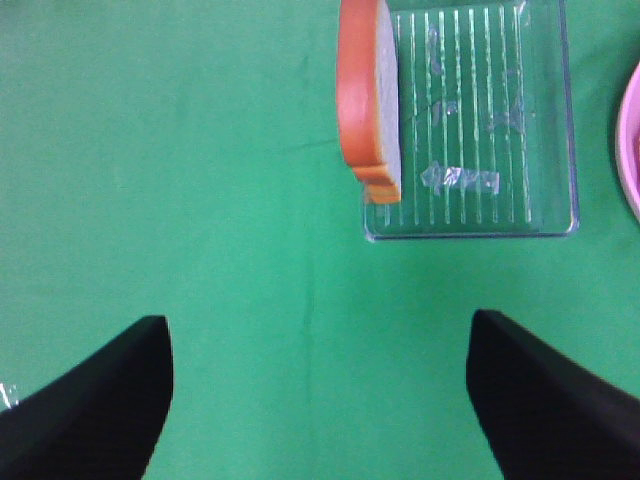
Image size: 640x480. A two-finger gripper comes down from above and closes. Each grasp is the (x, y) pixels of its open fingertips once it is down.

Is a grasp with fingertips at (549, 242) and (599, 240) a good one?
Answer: No

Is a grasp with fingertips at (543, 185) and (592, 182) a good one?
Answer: Yes

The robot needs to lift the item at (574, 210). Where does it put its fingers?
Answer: [[532, 182], [606, 189]]

